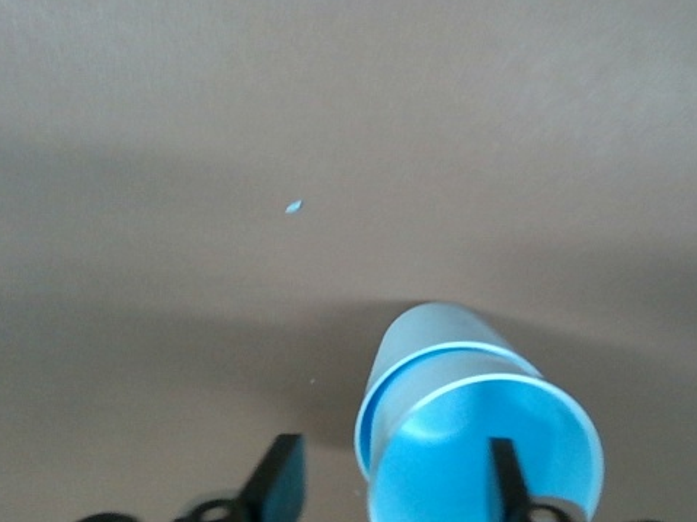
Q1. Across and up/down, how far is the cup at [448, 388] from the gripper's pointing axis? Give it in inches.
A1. It's 0.6 inches to the right and 1.1 inches up.

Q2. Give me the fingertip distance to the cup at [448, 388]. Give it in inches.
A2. My estimate: 1.3 inches.

